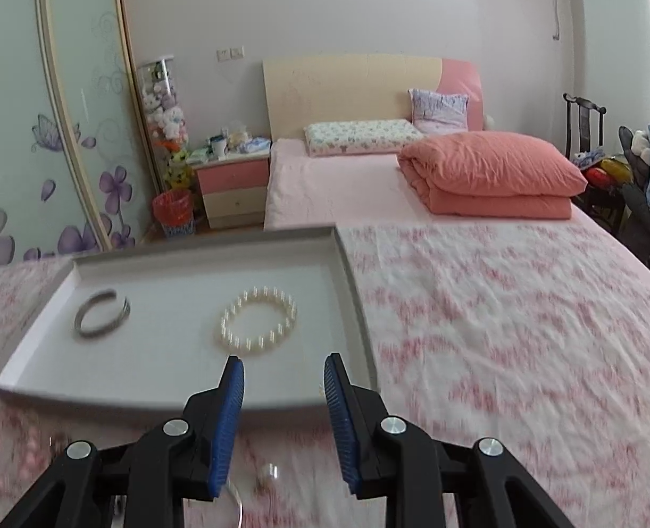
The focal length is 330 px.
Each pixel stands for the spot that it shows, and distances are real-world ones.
distance from pixel [376, 126] to pixel [473, 439] is roughly 191 cm
Pixel [434, 315] is at a depth of 27 cm.
When pixel [499, 384] and pixel [195, 206] are compared by camera distance, the farther is pixel [195, 206].
Pixel [376, 126] lies at roughly 183 cm from the camera.
